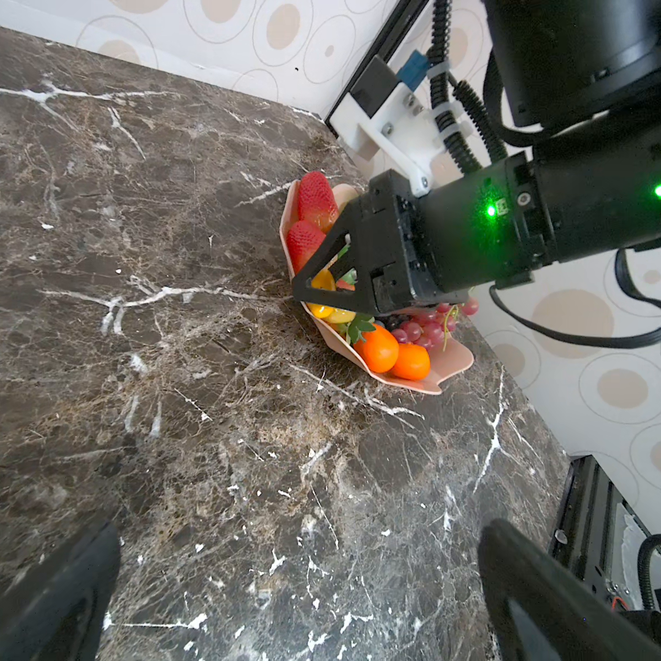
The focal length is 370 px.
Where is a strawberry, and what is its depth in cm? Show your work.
Pixel: (319, 210)
Edge pixels: (318, 171), (318, 228)
Apparent span = 228 - 171 = 57 px
True span ≈ 5.5 cm
Depth = focal length * true span / apparent span = 370 * 5.5 / 57 = 35.7 cm
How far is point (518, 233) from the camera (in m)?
0.18
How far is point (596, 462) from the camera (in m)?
0.59
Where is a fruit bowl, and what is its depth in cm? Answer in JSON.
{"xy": [451, 359], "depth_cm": 39.2}
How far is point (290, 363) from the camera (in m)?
0.34
